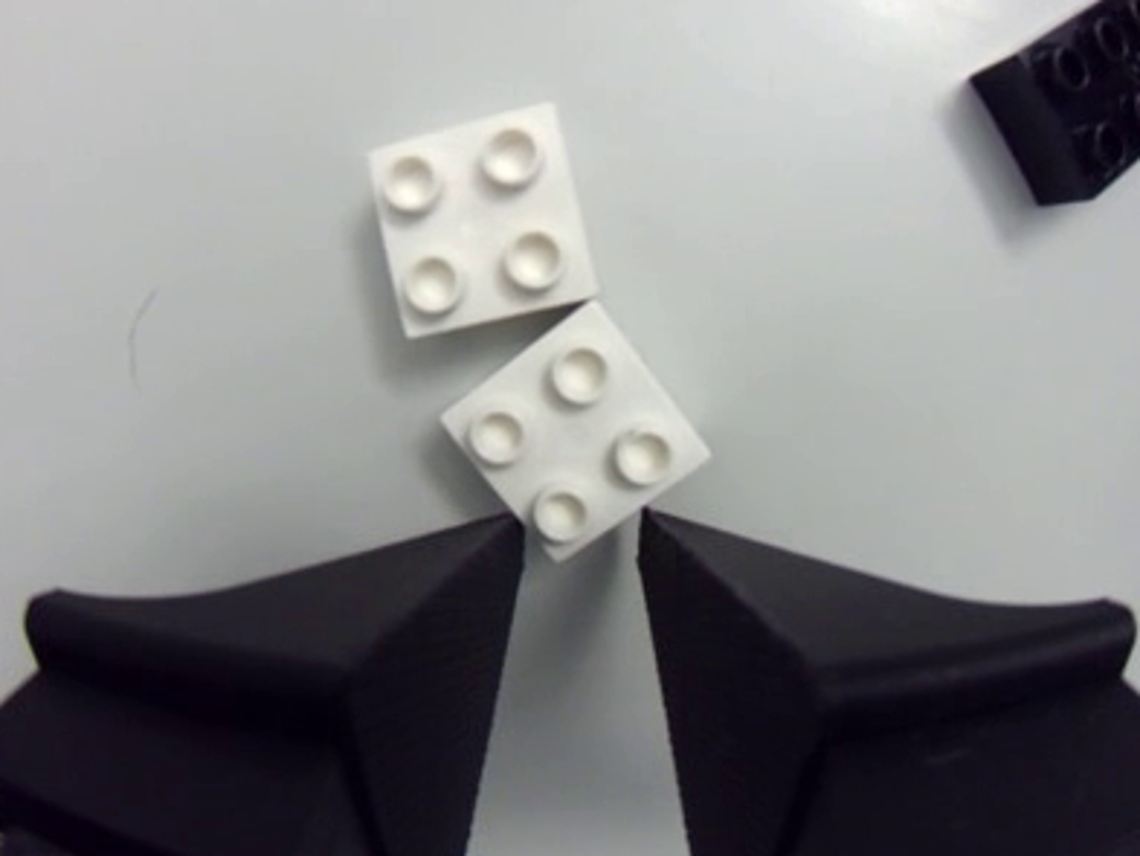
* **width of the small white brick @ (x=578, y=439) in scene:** 31 millimeters
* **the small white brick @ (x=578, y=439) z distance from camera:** 105 millimeters
